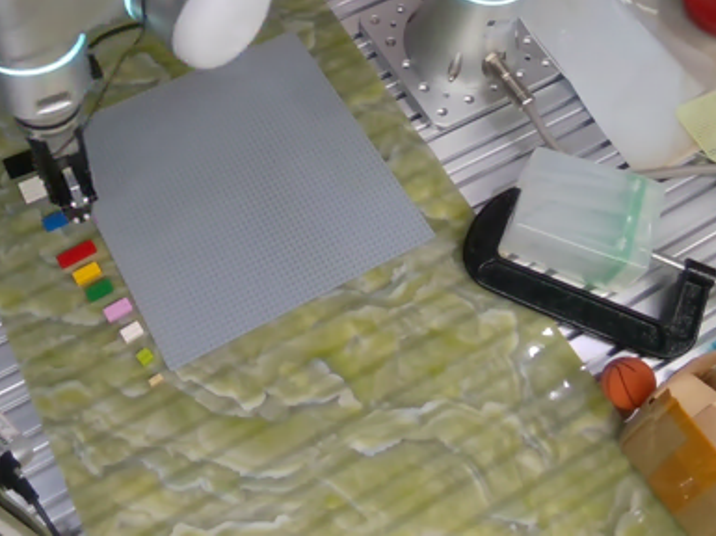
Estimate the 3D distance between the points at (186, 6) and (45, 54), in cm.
13.9
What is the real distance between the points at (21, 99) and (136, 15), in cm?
13.9
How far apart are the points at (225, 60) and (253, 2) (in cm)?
5.9
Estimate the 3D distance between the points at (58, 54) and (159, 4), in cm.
11.0
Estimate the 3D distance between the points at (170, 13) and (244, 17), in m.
0.061
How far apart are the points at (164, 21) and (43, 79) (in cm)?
13.7
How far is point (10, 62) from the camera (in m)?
0.726
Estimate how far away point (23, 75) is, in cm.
74.2
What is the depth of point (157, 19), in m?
0.698
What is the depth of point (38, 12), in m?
0.683
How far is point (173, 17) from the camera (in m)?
0.684
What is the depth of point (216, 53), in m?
0.709
